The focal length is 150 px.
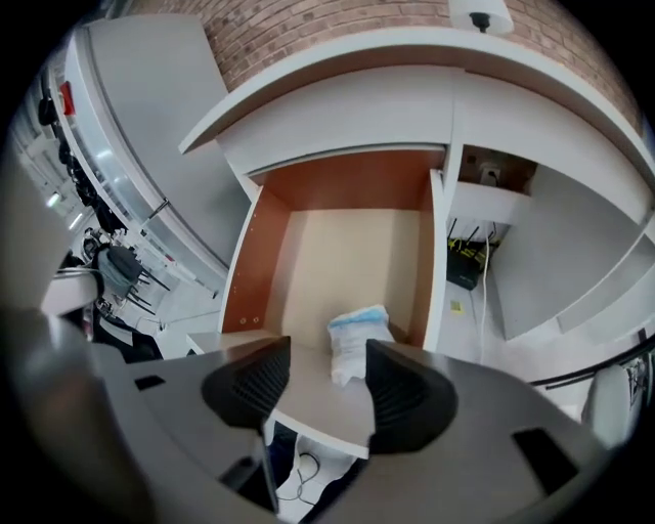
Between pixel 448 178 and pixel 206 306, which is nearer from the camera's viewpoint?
pixel 448 178

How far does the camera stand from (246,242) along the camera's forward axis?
9.57 inches

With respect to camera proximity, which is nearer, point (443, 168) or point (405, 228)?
point (443, 168)

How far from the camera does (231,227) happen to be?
58.4cm

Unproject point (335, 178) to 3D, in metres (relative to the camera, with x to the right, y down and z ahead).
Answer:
(0.007, -0.125, 0.212)

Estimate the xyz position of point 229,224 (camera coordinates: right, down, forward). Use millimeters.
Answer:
(-425, -161, 575)

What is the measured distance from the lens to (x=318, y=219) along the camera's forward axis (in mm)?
312

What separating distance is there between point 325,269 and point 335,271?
0.02 m

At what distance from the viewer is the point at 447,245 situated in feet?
2.45

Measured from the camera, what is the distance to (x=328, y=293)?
27.0 cm

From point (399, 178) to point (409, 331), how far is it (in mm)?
218

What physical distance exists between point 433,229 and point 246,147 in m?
0.27

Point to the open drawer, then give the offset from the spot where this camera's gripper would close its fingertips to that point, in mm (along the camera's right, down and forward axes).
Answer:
(338, 189), offset (19, -173, 133)

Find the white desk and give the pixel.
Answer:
(338, 91)

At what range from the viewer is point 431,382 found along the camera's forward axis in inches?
1.59

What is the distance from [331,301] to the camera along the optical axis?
26.4 cm

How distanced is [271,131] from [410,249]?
0.26 m

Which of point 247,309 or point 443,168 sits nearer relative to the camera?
point 443,168

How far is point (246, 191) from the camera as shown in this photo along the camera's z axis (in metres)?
0.25
